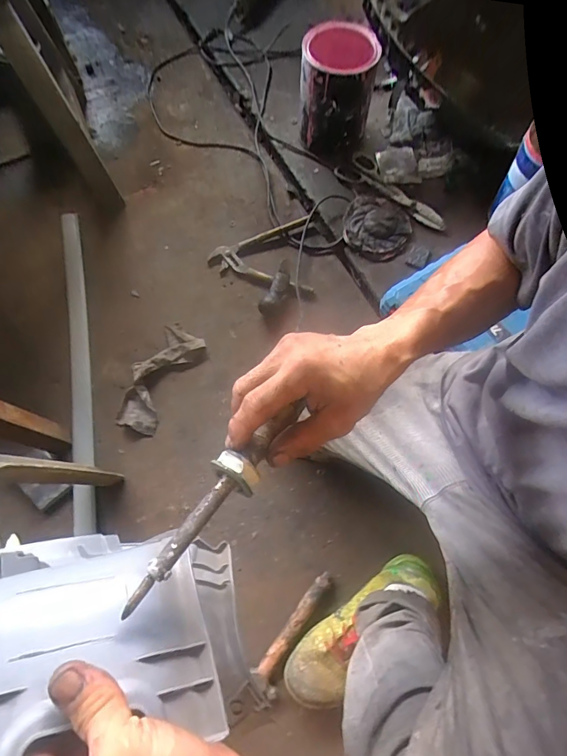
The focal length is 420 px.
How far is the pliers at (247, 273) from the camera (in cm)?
90.5
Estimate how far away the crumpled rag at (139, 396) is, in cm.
82.5
